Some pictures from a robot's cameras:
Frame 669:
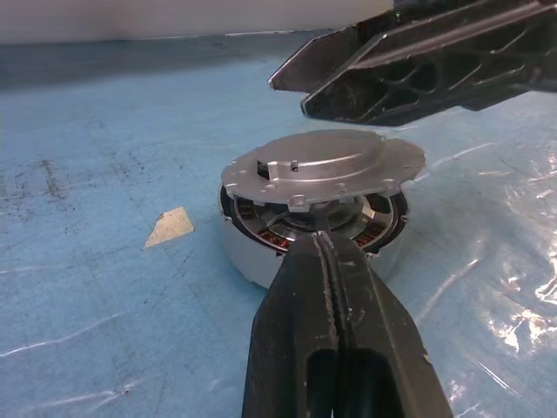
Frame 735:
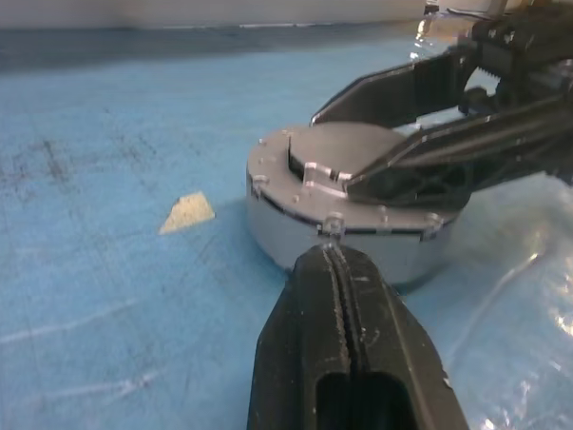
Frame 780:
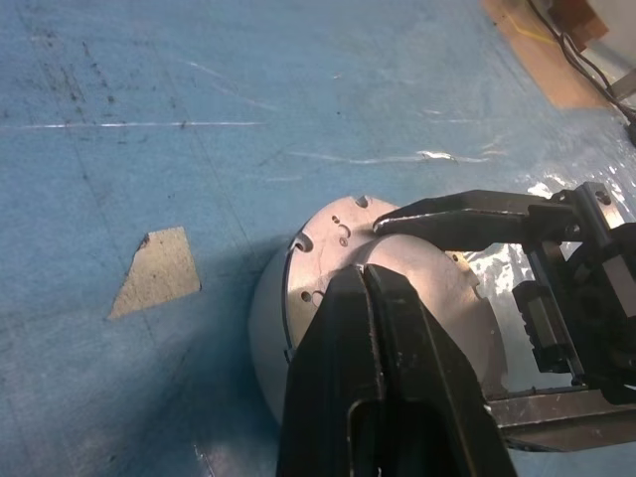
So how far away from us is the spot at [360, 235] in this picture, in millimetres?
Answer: Around 137mm
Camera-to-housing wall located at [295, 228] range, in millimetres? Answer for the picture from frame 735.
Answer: Around 134mm
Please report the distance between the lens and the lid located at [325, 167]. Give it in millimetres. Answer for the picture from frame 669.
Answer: Around 131mm
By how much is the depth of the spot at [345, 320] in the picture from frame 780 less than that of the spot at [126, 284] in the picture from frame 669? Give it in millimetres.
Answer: 86mm
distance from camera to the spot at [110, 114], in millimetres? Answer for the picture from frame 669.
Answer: Around 309mm
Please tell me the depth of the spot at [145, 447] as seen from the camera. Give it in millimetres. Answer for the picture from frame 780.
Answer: Around 103mm
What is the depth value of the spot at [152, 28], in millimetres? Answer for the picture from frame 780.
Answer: Around 173mm
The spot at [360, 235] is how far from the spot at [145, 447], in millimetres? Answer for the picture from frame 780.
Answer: Around 90mm
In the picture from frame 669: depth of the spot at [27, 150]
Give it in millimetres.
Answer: Around 251mm
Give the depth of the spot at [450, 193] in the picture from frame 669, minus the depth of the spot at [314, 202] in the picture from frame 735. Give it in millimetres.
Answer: 109mm
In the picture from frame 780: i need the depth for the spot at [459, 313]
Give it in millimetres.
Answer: Around 129mm
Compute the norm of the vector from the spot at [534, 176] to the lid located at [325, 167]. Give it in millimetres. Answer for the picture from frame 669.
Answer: Around 233mm
